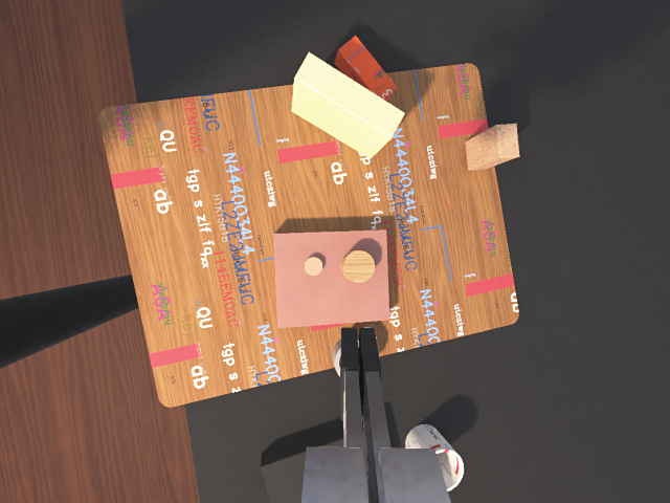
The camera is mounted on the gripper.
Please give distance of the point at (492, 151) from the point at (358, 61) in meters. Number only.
0.161
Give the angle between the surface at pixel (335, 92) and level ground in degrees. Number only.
0
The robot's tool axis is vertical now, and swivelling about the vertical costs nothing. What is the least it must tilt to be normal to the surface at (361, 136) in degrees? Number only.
90
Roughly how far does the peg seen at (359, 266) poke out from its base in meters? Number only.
0.016
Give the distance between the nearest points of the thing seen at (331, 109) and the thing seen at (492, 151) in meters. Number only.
0.098
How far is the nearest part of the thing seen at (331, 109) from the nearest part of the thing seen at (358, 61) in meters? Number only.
0.020
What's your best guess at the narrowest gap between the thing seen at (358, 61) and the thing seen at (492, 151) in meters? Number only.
0.099
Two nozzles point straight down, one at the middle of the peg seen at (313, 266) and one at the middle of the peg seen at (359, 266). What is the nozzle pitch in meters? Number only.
0.044
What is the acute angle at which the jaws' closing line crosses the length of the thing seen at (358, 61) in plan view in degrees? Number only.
47
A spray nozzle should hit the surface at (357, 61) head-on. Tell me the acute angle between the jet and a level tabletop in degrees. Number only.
89
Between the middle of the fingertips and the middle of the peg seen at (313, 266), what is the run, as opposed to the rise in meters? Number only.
0.028
